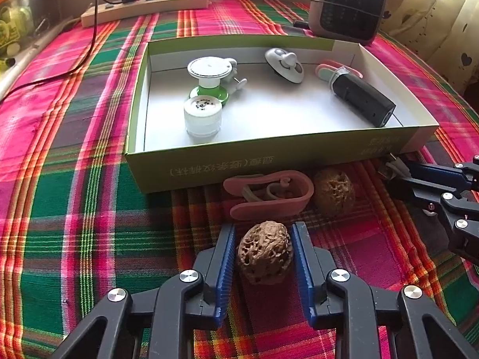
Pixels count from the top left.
(1) Kindly provide the distance between the white cap at pixel [202, 110] and the walnut at pixel [266, 250].
Solution: 10.2 cm
(2) narrower than 1 cm, the white cap at pixel [202, 110]?
Solution: nope
(3) Which is closer to where the photo was taken from, the walnut at pixel [266, 250] or the pink clip at pixel [287, 192]?
Solution: the walnut
(4) Depth to the white cap at pixel [202, 110], please.
Solution: 15.7 cm
